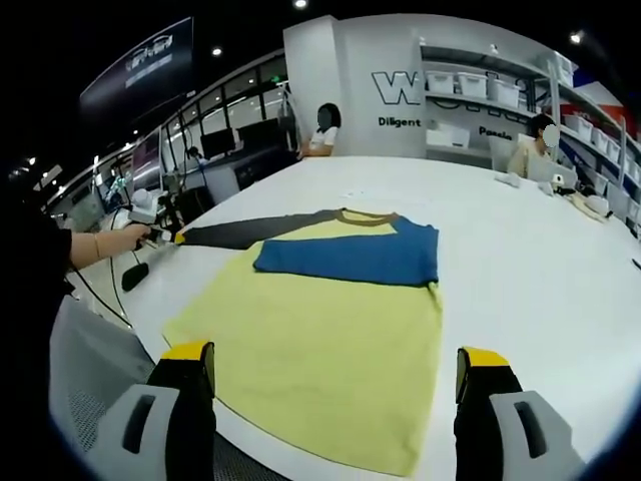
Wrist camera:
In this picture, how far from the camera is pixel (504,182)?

63.2 centimetres from the camera.

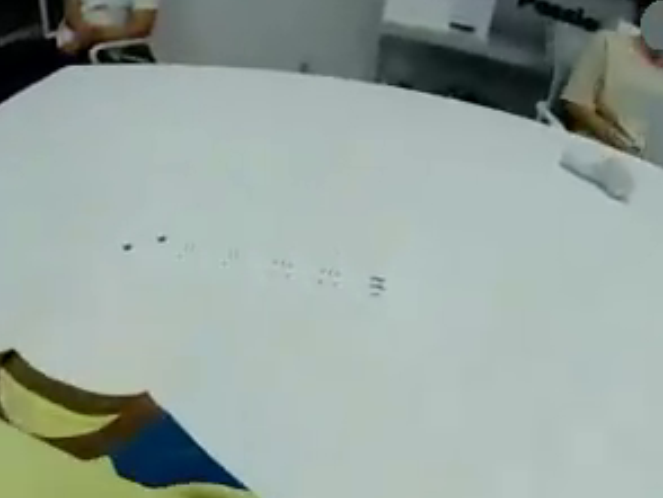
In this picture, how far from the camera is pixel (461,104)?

86.0 centimetres from the camera.

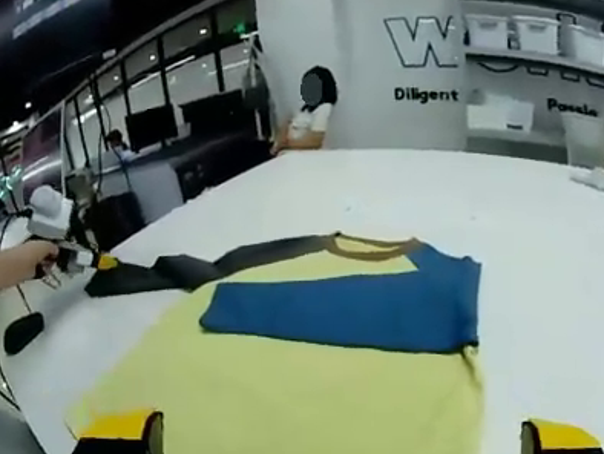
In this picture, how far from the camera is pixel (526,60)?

169.7 centimetres from the camera.

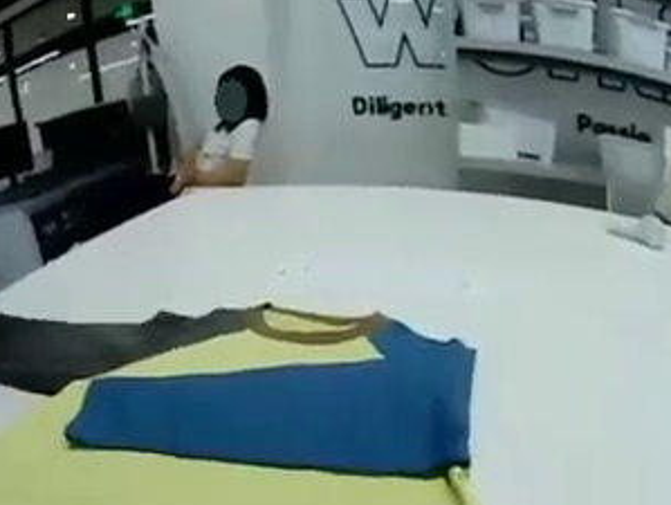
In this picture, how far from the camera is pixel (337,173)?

281.7 centimetres from the camera.

